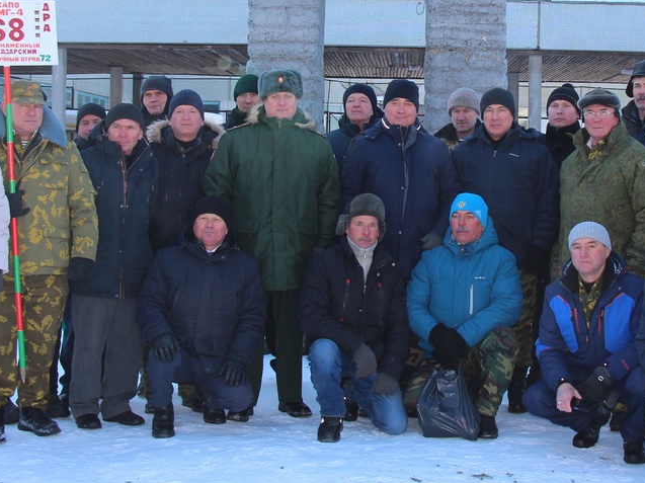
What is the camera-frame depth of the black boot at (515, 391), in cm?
559.8
